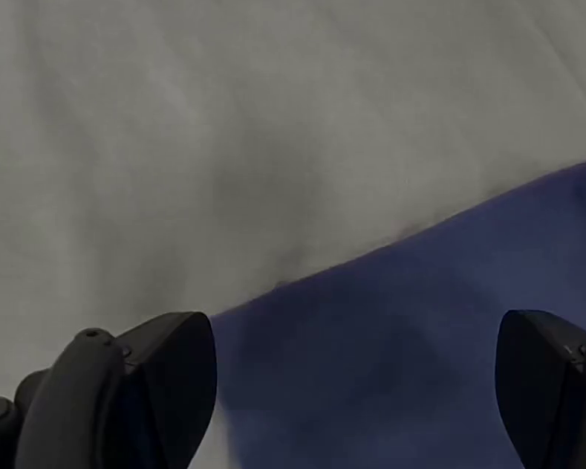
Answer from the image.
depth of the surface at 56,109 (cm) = 18.1
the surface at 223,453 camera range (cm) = 12.6
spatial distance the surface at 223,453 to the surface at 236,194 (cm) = 9.2
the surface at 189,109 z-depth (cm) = 17.6
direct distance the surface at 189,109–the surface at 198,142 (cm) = 1.9
